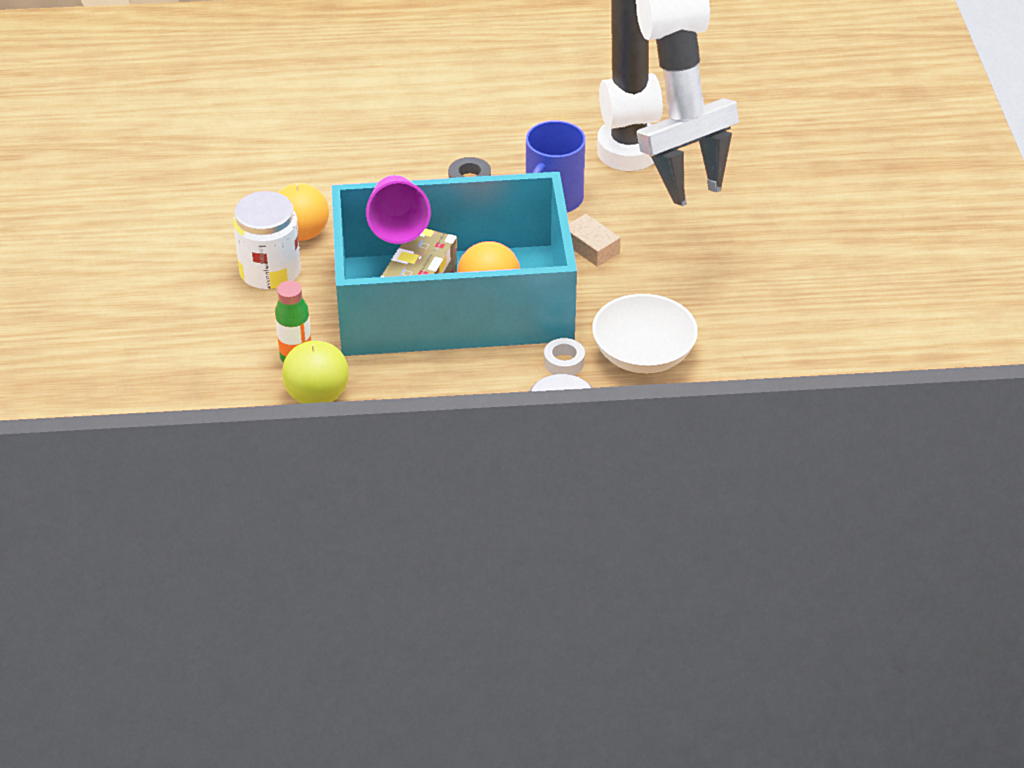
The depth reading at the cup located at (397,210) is 8.6 ft.
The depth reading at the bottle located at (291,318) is 8.2 ft.
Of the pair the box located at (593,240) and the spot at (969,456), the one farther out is the box located at (593,240).
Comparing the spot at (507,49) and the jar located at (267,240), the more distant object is the spot at (507,49).
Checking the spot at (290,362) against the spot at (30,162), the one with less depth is the spot at (290,362).
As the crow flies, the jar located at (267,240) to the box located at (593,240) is 1.4 ft.
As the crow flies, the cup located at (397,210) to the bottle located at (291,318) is 0.8 ft.
